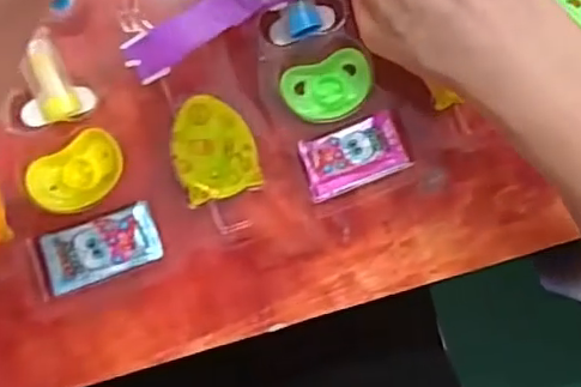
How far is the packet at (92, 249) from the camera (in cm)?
34.8
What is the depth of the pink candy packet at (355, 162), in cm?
36.7
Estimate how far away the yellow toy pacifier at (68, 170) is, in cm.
34.8
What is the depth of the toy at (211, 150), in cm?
35.6
